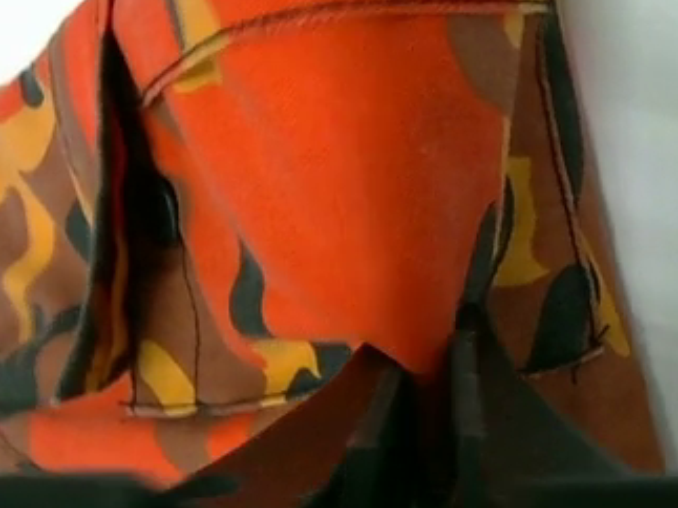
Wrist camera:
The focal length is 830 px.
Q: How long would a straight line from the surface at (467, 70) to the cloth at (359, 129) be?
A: roughly 0.020 meters
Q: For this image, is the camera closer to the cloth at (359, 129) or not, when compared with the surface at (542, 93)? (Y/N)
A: Y
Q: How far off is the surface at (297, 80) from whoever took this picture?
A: roughly 0.128 meters
